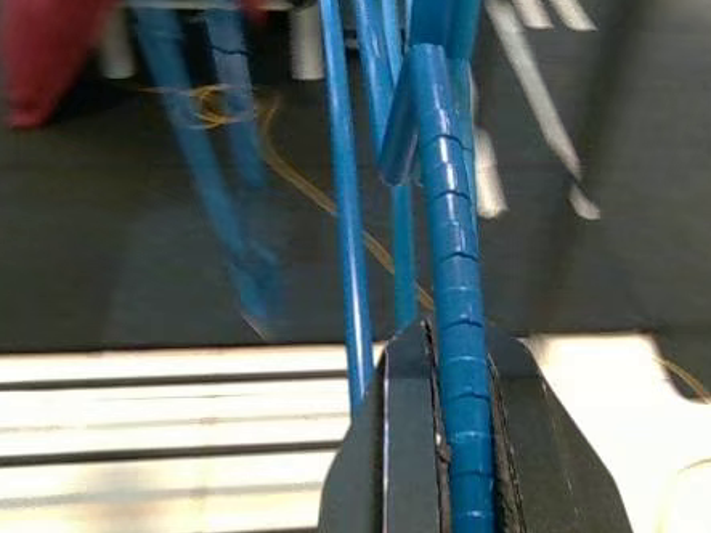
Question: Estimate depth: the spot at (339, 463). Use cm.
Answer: About 7.8 cm.

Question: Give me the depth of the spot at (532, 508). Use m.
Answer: About 0.066 m.

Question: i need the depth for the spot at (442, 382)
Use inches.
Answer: About 3.1 in.

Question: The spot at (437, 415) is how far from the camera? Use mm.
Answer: About 79 mm.

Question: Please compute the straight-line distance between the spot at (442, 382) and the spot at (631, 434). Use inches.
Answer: About 37.3 in.

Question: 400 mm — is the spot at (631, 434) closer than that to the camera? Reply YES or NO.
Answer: NO.

